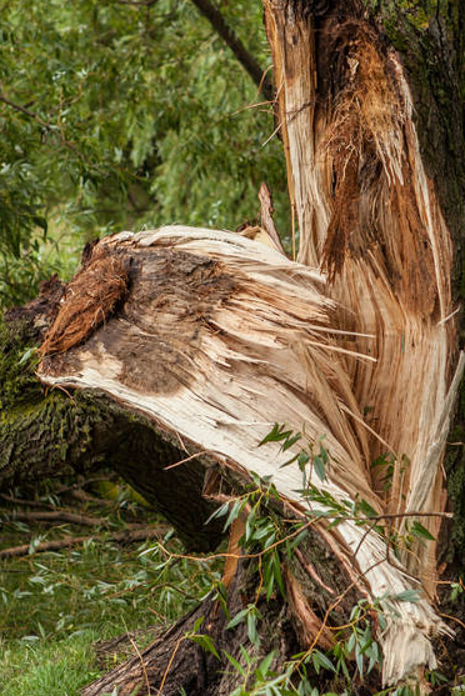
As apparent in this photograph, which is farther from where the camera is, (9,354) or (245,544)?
(9,354)

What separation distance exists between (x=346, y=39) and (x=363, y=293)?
0.76 meters

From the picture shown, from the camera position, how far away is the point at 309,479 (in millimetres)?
3245

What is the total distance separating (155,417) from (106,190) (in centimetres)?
924

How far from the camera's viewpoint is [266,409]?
11.2 ft

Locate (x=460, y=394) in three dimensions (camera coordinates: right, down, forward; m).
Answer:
(0.66, 0.13, 3.39)

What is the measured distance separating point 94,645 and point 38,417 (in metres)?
0.87

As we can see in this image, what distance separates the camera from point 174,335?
358 cm

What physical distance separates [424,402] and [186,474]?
139cm

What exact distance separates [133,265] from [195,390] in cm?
51

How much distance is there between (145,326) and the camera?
3.63 m

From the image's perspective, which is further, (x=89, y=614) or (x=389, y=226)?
(x=89, y=614)

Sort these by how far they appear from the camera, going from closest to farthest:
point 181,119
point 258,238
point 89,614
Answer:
point 258,238, point 89,614, point 181,119

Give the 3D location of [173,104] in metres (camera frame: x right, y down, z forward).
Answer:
(-0.46, -1.88, 9.03)

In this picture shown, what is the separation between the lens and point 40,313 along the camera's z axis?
419 cm

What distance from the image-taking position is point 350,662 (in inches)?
130

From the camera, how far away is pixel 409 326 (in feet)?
11.5

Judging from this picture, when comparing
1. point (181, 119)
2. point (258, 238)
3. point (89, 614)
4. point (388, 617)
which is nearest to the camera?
point (388, 617)

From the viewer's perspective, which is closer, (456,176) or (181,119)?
(456,176)

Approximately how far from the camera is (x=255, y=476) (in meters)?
3.24

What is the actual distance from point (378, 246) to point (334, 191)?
0.22 metres

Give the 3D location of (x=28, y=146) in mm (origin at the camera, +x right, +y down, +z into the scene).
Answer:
(-1134, -1117, 6519)

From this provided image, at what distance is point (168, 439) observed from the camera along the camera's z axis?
139 inches
